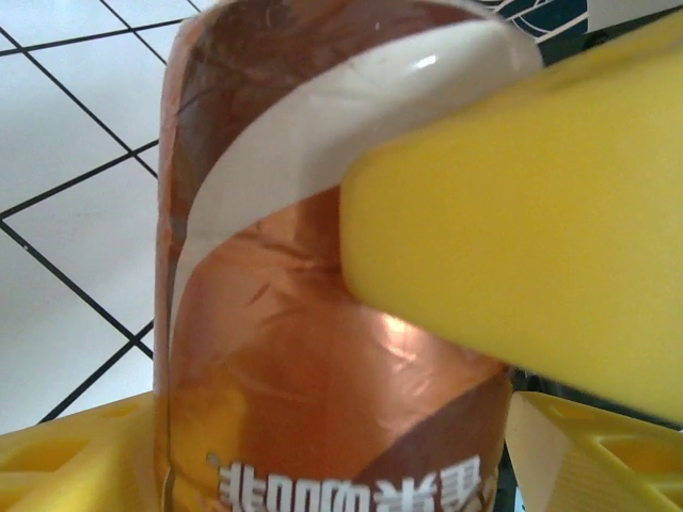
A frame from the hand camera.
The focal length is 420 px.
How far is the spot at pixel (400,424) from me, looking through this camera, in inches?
2.4 in
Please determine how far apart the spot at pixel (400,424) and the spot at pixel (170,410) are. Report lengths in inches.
1.5 in
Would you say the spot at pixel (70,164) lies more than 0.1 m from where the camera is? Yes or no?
yes
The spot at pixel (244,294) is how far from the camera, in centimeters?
6.4 cm
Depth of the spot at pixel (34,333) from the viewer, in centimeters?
21.5 cm
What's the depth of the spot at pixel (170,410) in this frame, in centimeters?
7.0 cm
